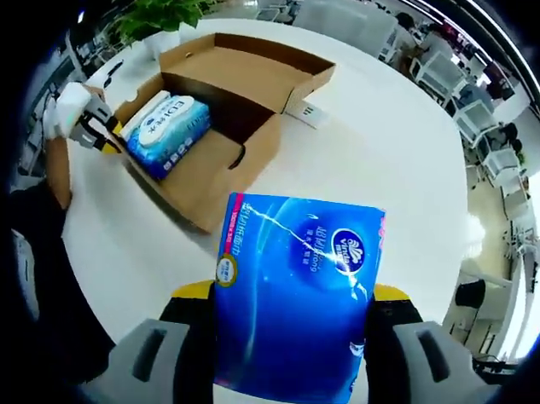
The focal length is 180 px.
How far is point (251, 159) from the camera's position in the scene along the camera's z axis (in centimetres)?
20.9

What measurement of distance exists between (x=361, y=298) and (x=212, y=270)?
0.662ft

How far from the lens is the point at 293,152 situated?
28.4 centimetres

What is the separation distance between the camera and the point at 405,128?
1.073ft

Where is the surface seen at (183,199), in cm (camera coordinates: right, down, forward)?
(-12.9, -0.4, 24.8)

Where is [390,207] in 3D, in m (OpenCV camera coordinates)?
(0.203, 0.009, 0.256)

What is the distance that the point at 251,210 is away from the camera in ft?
0.285

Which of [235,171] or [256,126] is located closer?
[235,171]

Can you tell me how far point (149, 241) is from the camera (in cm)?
23.1

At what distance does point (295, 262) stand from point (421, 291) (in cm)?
32.1

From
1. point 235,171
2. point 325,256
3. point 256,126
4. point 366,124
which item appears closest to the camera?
point 325,256

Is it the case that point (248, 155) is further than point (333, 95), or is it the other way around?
point (333, 95)

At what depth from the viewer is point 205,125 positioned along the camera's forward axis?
273 millimetres

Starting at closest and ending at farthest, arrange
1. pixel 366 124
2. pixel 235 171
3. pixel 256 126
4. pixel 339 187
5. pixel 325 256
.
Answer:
pixel 325 256
pixel 235 171
pixel 256 126
pixel 339 187
pixel 366 124

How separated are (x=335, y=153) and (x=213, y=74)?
0.249 meters

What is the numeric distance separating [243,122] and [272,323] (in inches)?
9.66

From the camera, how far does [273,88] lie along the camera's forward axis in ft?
0.727

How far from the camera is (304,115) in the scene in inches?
12.26

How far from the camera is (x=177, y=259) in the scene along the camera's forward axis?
0.739 feet

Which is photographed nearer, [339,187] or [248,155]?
[248,155]

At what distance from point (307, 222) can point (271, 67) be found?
29.8 centimetres

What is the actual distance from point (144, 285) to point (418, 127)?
0.701 m

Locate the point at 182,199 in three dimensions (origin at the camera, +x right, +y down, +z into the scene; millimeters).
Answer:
(-132, -5, 248)
